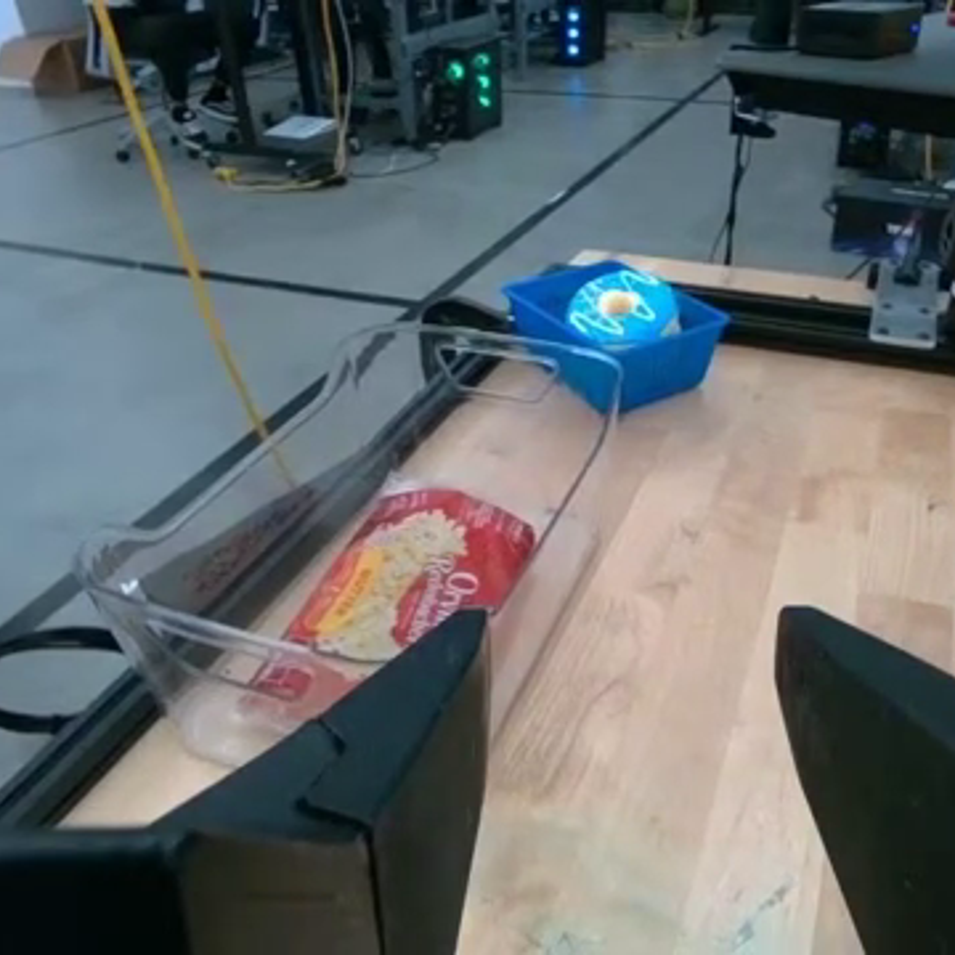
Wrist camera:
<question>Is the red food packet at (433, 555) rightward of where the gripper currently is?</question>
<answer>no</answer>
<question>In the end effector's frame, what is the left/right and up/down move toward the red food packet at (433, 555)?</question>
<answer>left: 7.3 cm, down: 13.5 cm</answer>
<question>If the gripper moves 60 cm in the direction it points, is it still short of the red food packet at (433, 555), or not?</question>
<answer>no</answer>
